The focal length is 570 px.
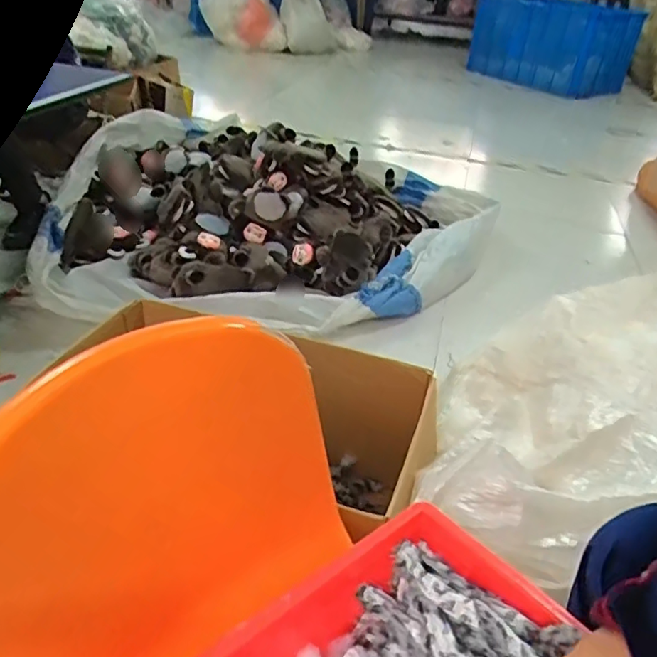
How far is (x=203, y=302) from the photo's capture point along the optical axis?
1.324m

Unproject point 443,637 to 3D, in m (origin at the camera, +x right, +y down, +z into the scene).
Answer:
(0.087, 0.234, 0.428)

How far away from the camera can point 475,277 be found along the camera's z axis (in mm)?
1568

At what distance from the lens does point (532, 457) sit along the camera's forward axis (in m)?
0.745

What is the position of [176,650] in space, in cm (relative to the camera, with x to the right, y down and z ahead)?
(-12.3, 26.0, 45.7)

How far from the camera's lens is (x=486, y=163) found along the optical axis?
2.263 metres

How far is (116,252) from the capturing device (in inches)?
57.19

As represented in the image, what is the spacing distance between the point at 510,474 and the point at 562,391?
0.901 feet

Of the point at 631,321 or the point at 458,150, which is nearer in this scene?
the point at 631,321

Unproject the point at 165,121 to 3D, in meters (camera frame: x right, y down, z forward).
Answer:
(-0.505, -0.639, 1.750)

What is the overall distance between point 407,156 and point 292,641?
215.5 centimetres

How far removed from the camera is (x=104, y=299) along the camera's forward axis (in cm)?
131.4

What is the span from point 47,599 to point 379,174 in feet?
4.997

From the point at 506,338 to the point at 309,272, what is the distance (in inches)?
23.33

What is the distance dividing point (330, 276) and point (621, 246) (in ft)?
3.967

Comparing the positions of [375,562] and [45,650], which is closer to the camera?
[45,650]

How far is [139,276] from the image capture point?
4.618ft

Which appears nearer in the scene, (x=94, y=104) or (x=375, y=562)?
(x=375, y=562)

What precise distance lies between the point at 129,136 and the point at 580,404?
1430 millimetres

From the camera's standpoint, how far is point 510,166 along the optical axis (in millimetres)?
2207

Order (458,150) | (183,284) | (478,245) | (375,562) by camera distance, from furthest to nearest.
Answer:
(458,150) > (478,245) > (183,284) > (375,562)

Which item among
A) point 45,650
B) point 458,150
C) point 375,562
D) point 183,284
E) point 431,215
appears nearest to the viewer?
point 45,650

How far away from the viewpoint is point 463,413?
92.3 centimetres
